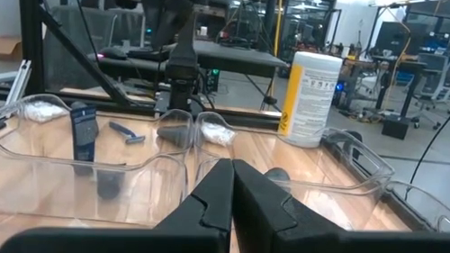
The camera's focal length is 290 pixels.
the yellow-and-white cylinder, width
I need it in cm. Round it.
10
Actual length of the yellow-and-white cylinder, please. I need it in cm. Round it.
21
